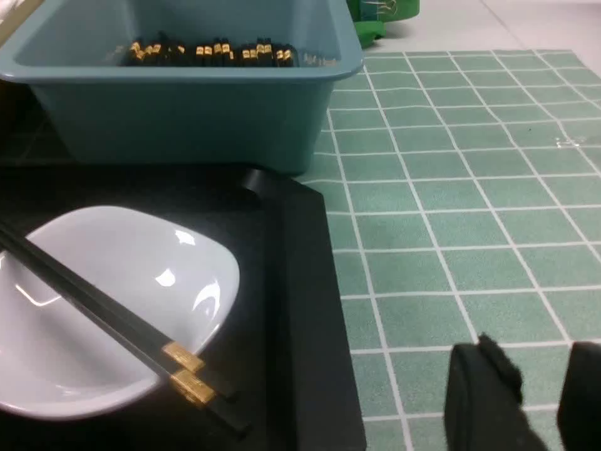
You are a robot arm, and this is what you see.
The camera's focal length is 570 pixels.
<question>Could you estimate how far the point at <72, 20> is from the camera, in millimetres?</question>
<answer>463 mm, roughly.</answer>
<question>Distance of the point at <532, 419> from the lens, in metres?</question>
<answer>It's about 0.273 m away.</answer>
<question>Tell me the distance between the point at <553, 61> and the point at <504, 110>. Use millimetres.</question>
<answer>Around 153 mm.</answer>
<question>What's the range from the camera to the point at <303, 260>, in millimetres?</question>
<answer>309 mm or so.</answer>
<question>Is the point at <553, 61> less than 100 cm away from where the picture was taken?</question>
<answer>yep</answer>
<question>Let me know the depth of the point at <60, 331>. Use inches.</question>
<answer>I'd say 11.6 in.</answer>
